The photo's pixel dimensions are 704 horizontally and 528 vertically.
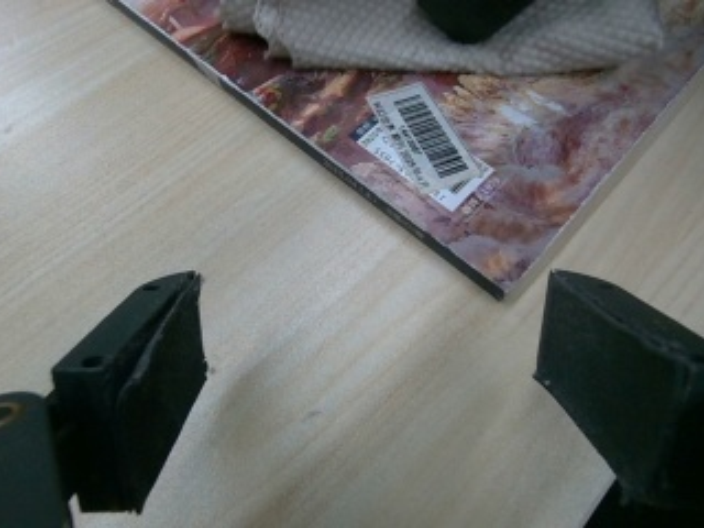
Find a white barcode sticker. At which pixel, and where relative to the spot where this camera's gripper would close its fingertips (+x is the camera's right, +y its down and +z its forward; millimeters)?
(423,137), offset (16, -46, 31)

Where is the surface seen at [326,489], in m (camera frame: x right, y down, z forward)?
(-0.006, 0.050, 0.106)

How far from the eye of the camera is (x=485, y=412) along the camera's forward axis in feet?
0.38

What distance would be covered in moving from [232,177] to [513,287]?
0.285ft

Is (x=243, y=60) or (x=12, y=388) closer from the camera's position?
(x=12, y=388)

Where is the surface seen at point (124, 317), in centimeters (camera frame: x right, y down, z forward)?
(-3.5, 0.8, 7.2)

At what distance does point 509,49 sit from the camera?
6.06 inches

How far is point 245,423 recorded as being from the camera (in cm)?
11.2

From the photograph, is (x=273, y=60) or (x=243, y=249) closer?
(x=243, y=249)

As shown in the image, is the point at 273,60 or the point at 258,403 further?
the point at 273,60

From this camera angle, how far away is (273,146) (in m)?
0.15

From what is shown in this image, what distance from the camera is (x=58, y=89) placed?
160 millimetres

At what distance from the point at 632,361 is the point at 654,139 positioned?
0.344 feet

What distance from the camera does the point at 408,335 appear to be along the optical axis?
0.12 m

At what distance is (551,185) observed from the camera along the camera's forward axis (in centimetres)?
13.8

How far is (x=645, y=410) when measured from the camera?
0.222ft

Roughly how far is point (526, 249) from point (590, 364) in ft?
0.18

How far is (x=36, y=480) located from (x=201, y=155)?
0.12 meters
